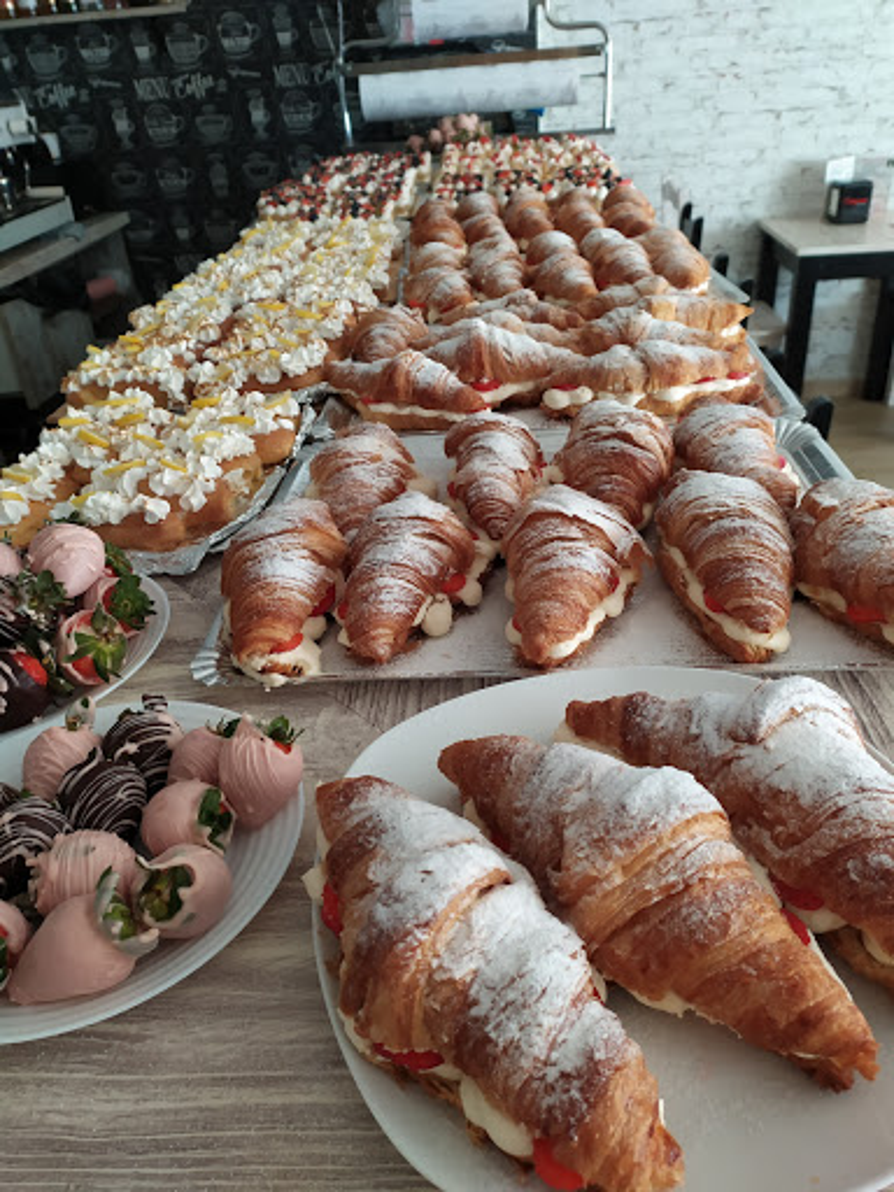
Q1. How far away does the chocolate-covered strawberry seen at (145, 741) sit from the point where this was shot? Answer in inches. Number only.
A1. 17.8

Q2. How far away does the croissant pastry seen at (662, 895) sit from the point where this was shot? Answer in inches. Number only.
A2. 14.9

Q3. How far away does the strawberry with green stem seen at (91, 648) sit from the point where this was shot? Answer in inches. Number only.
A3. 20.5

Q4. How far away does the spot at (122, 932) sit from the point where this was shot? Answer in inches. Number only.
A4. 15.2

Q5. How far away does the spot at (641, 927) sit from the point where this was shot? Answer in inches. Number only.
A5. 14.8

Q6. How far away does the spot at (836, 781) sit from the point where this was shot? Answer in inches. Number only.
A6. 15.7

